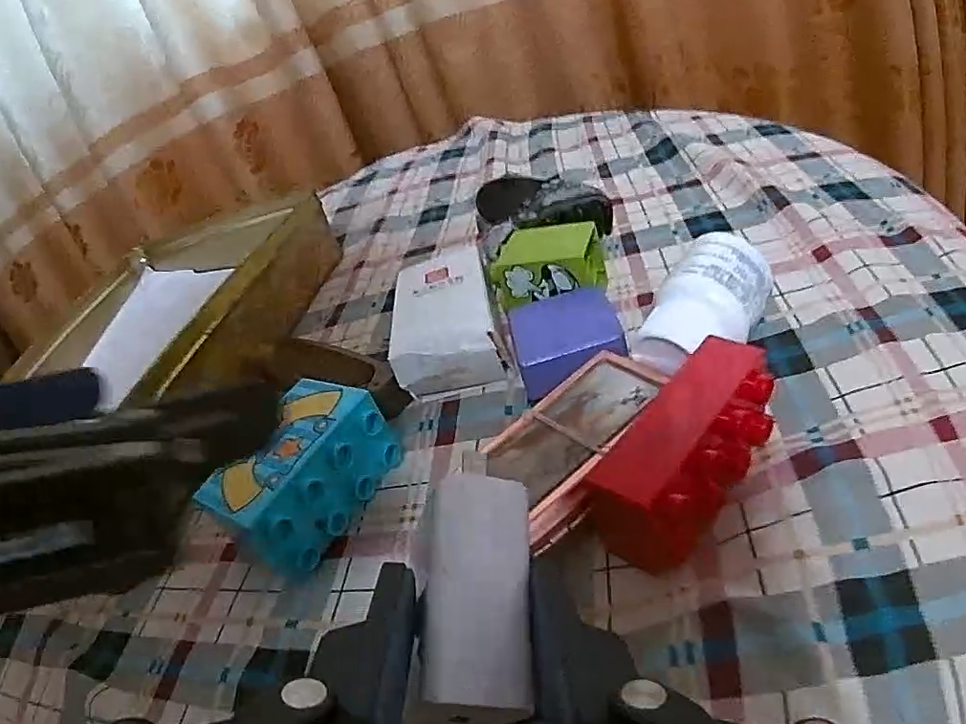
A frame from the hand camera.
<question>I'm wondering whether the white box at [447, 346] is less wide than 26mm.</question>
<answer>No.</answer>
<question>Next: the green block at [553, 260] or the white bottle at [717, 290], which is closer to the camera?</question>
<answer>The white bottle.</answer>
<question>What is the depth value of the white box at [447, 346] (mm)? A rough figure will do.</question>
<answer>About 215mm.</answer>
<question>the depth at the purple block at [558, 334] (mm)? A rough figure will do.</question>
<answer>About 205mm.</answer>
